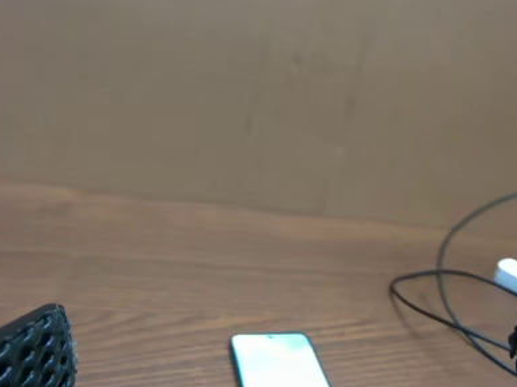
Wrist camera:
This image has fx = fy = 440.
Q: Is the separation between the phone at (285, 386) and the tool tip below 600 mm?
A: yes
